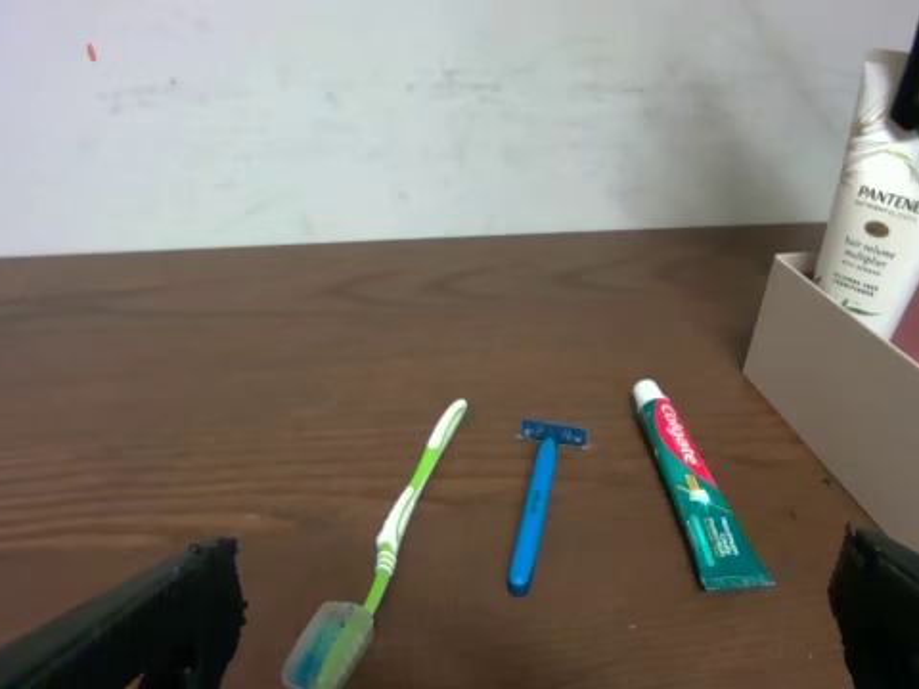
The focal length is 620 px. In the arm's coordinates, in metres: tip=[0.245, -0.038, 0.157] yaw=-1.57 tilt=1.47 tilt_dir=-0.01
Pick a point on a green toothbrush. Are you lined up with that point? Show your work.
Green toothbrush: pixel (336, 638)
Spot straight below the gripper: below the picture
Error right in the picture ≈ -0.066 m
Error up in the picture ≈ 0.085 m
Picture right, in the arm's axes = (cos(yaw), sin(yaw)) = (cos(-1.57), sin(-1.57)) = (0.001, -1.000)
Picture up, in the arm's axes = (-sin(yaw), cos(yaw)) = (1.000, 0.001)
Move = error right × picture right + error up × picture up = -0.066 × (0.001, -1.000) + 0.085 × (1.000, 0.001) = (0.085, 0.066) m
Target = tip + move = (0.245, -0.038) + (0.085, 0.066) = (0.330, 0.028) m
Distance to move = √(0.085² + 0.066²) = 0.108 m
Lined up (within 0.02 m)? 0.108 ≥ 0.02, so no
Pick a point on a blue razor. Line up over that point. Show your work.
Blue razor: pixel (552, 433)
Spot straight below the gripper: below the picture
Error right in the picture ≈ 0.025 m
Error up in the picture ≈ 0.220 m
Picture right, in the arm's axes = (cos(yaw), sin(yaw)) = (cos(-1.57), sin(-1.57)) = (0.001, -1.000)
Picture up, in the arm's axes = (-sin(yaw), cos(yaw)) = (1.000, 0.001)
Move = error right × picture right + error up × picture up = 0.025 × (0.001, -1.000) + 0.220 × (1.000, 0.001) = (0.220, -0.025) m
Target = tip + move = (0.245, -0.038) + (0.220, -0.025) = (0.465, -0.063) m
Distance to move = √(0.220² + (-0.025)²) = 0.221 m
Lined up before the move (within 0.02 m)? 0.221 ≥ 0.02, so no
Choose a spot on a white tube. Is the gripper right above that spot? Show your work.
White tube: pixel (910, 173)
Spot straight below the gripper: below the picture
Error right in the picture ≈ 0.190 m
Error up in the picture ≈ 0.242 m
Picture right, in the arm's axes = (cos(yaw), sin(yaw)) = (cos(-1.57), sin(-1.57)) = (0.001, -1.000)
Picture up, in the arm's axes = (-sin(yaw), cos(yaw)) = (1.000, 0.001)
Move = error right × picture right + error up × picture up = 0.190 × (0.001, -1.000) + 0.242 × (1.000, 0.001) = (0.242, -0.190) m
Target = tip + move = (0.245, -0.038) + (0.242, -0.190) = (0.487, -0.228) m
Distance to move = √(0.242² + (-0.190)²) = 0.308 m
Lined up (within 0.02 m)? 0.308 ≥ 0.02, so no
